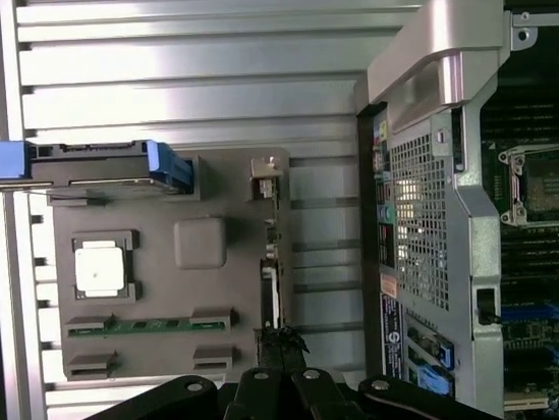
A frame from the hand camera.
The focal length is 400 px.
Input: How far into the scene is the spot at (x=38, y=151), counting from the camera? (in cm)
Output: 21.4
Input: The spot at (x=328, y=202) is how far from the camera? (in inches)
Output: 15.1
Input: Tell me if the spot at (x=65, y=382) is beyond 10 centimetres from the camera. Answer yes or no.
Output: yes
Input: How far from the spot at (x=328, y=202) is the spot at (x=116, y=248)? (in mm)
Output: 197
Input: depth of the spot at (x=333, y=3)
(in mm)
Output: 382
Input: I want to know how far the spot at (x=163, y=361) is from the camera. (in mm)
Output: 363
